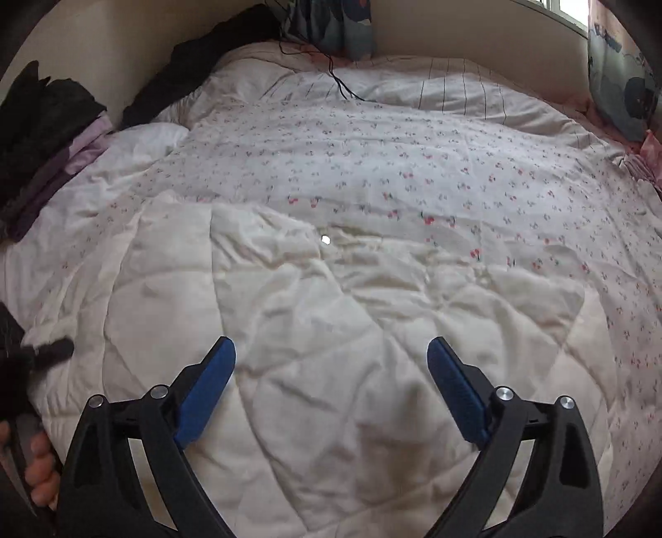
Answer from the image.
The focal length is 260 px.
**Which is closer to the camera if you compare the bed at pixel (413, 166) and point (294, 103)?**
the bed at pixel (413, 166)

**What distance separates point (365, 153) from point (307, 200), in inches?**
around 6.1 in

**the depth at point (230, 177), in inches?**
around 14.8 in

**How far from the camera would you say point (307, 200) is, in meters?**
around 0.296 m

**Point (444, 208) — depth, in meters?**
around 0.272 m

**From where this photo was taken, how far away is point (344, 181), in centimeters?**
around 31.9 cm

